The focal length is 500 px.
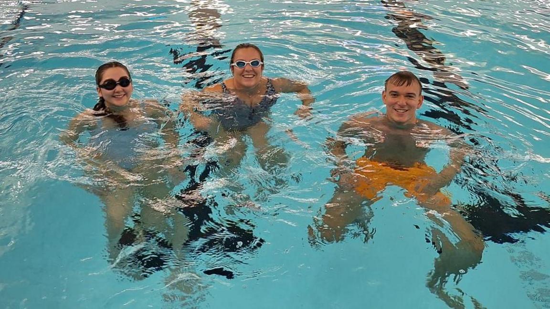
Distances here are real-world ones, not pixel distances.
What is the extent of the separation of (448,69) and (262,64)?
287 cm

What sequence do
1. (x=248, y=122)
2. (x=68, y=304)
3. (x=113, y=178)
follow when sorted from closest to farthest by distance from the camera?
(x=68, y=304)
(x=113, y=178)
(x=248, y=122)

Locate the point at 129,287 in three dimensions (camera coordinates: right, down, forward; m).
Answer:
(-0.93, 0.85, 3.22)

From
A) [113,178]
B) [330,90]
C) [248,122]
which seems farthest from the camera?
[330,90]

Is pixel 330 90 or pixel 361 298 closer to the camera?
pixel 361 298

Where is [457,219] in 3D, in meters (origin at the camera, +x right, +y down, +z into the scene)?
(1.29, 0.46, 3.57)

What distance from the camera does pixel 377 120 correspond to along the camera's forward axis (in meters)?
4.50

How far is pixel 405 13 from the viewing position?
8.81 metres

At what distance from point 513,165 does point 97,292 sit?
3.41 m

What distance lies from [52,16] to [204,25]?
2.60 metres

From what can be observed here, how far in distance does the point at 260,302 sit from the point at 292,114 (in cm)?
237

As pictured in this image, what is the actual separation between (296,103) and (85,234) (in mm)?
2568

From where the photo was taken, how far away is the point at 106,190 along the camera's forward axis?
12.7 ft

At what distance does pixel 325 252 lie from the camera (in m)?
3.44

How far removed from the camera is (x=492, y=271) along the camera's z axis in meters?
3.32

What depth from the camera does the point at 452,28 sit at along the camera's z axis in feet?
25.8

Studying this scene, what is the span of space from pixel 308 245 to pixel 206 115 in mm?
1985

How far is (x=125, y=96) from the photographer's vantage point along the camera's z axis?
178 inches

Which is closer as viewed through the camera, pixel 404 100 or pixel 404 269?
pixel 404 269

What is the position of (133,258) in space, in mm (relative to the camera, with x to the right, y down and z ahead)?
(-954, 700, 3406)

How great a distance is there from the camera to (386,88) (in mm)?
4348

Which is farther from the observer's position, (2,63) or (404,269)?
(2,63)

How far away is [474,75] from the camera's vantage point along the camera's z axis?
6.36m
